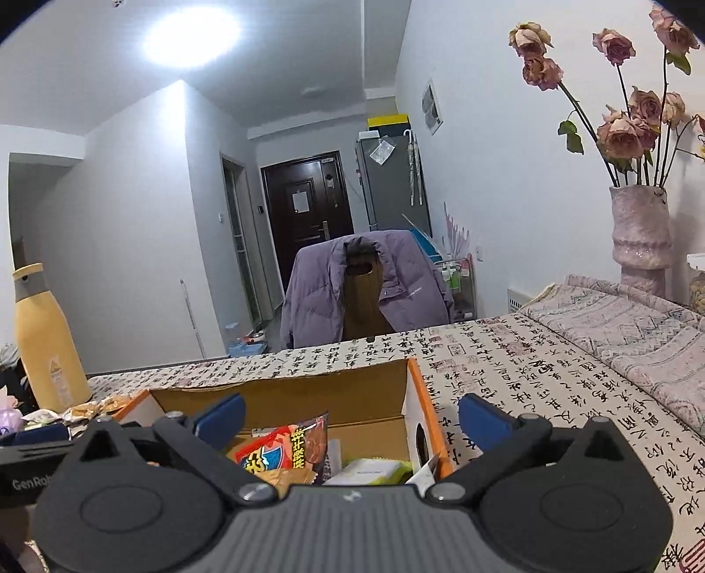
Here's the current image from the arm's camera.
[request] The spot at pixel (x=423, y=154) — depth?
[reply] 2514 millimeters
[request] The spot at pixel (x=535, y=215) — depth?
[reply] 1014 millimeters
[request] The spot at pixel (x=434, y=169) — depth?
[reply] 2303 millimeters
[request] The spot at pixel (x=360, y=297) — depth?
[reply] 1147 millimeters
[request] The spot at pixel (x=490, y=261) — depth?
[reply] 1576 millimeters
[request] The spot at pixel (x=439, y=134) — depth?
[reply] 1896 millimeters
